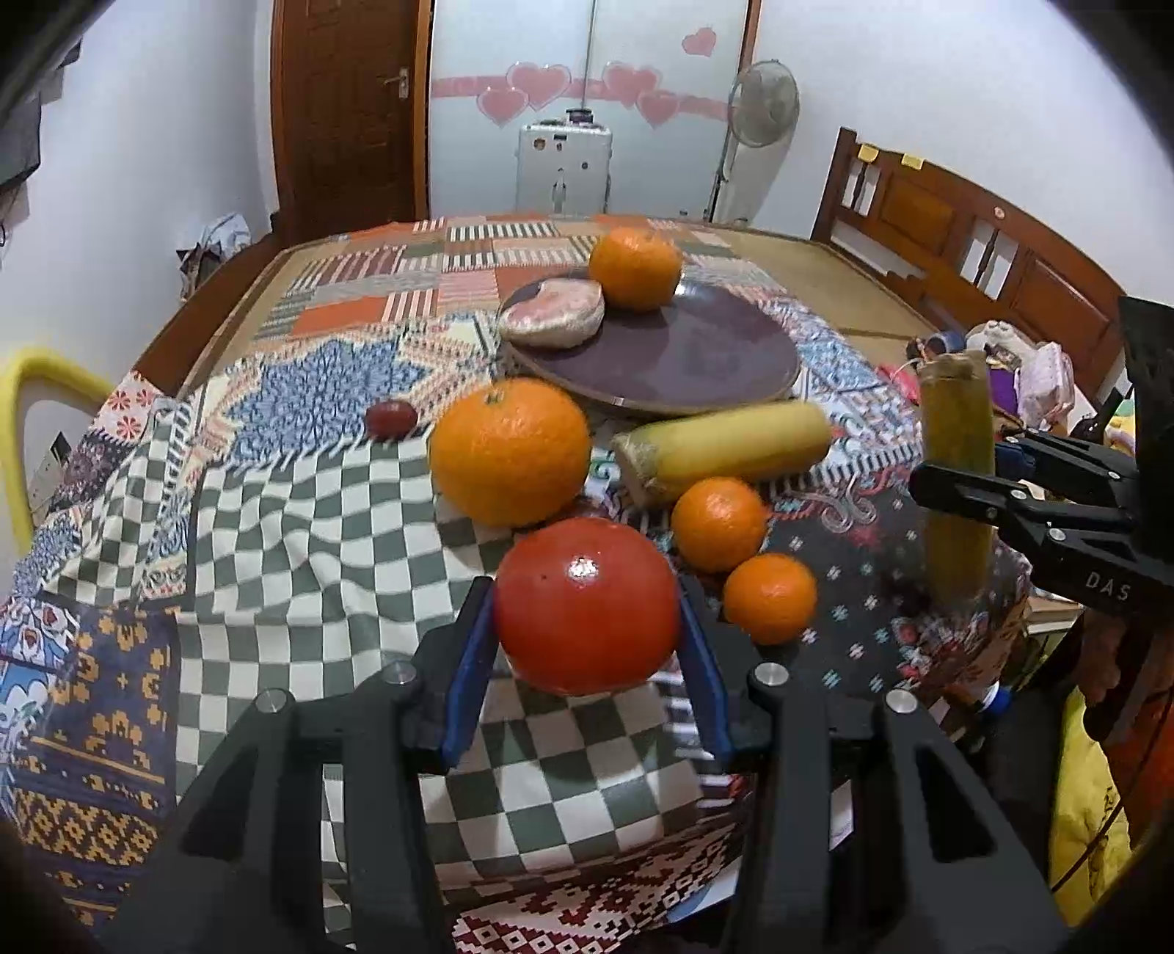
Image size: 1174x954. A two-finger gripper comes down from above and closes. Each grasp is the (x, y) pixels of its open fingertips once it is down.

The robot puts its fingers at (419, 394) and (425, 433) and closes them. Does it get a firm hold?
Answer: No

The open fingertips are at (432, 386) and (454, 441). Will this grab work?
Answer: No

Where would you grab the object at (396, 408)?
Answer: [[357, 437], [429, 412]]

